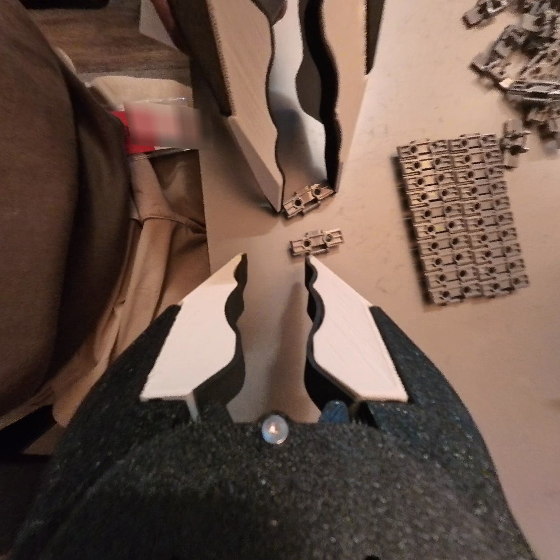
Work out how far the link @ x=306, y=197 is from the camera's viewpoint. [m] A rough figure will do. -> 0.17 meters
Between the spot at x=332, y=23 and the spot at x=113, y=120, which is at greater depth? -> the spot at x=113, y=120
what's the real distance the spot at x=113, y=120 to the link @ x=306, y=197
[m] A rough figure will do. -> 0.22 meters
distance camera the spot at x=495, y=174
[m] A rough figure will do. -> 0.17 meters
